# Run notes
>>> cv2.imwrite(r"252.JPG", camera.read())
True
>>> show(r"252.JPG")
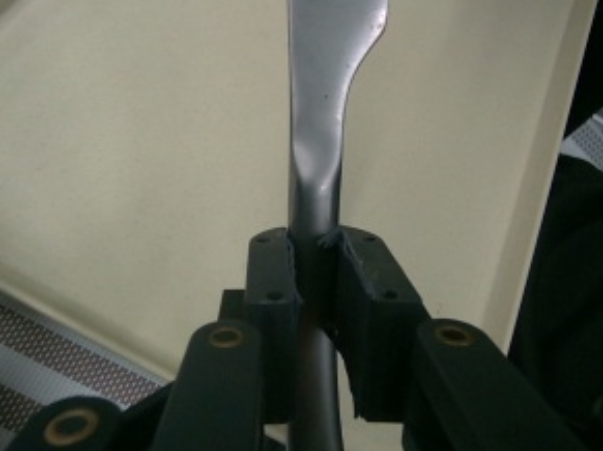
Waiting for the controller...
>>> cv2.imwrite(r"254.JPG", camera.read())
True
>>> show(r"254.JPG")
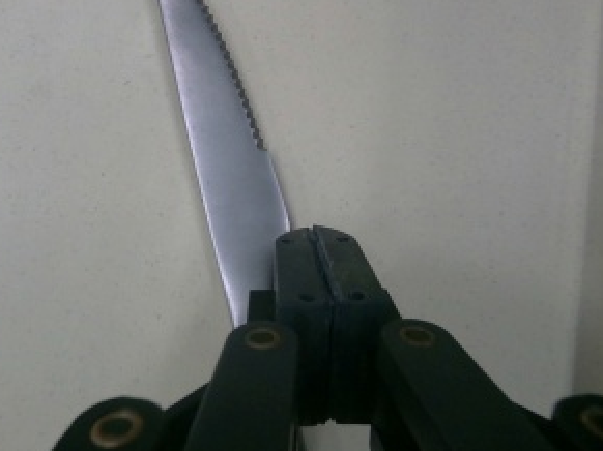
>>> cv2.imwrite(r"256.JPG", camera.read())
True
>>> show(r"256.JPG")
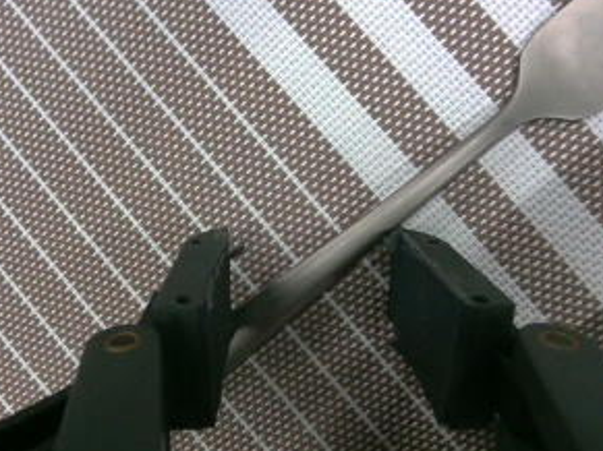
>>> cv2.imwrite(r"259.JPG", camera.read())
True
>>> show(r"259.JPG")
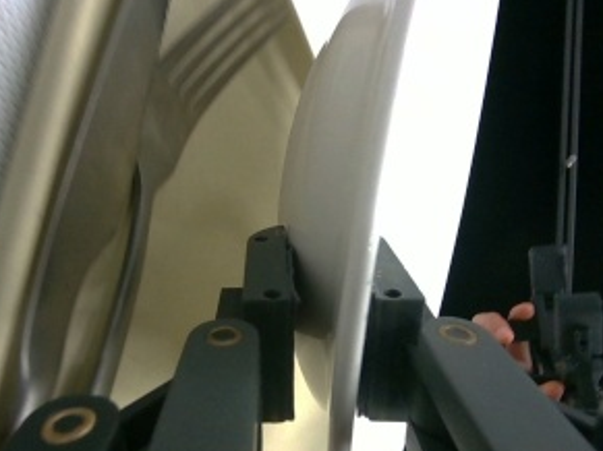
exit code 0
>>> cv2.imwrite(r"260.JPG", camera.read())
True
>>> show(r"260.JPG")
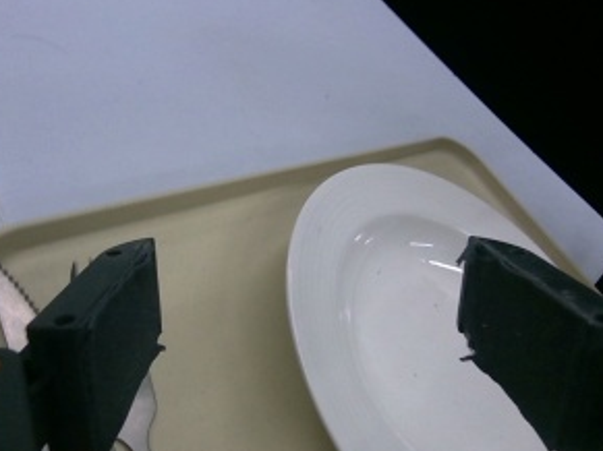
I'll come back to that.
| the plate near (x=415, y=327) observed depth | 242 millimeters. |
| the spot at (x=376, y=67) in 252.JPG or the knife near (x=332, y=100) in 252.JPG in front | The knife near (x=332, y=100) in 252.JPG. |
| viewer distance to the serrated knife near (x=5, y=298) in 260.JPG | 152 millimeters. |
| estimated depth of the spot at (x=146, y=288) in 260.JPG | 88 millimeters. |
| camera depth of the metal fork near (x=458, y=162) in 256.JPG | 112 millimeters. |
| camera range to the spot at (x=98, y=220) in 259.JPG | 101 millimeters. |
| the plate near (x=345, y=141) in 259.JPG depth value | 79 millimeters. |
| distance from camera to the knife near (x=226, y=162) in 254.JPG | 111 millimeters. |
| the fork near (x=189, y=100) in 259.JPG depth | 135 millimeters. |
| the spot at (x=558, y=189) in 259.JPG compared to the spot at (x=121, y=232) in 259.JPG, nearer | The spot at (x=121, y=232) in 259.JPG. |
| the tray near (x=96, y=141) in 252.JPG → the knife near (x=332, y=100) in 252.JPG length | 124 millimeters. |
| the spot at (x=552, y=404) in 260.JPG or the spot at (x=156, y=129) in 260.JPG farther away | The spot at (x=156, y=129) in 260.JPG. |
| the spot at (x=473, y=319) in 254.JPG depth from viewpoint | 125 millimeters. |
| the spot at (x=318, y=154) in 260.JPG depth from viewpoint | 312 millimeters. |
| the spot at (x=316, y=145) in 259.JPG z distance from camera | 89 millimeters. |
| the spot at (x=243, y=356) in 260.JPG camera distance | 191 millimeters. |
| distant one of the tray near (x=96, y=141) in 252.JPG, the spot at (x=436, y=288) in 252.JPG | The spot at (x=436, y=288) in 252.JPG. |
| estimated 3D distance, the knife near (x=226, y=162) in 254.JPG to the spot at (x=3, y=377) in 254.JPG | 82 millimeters. |
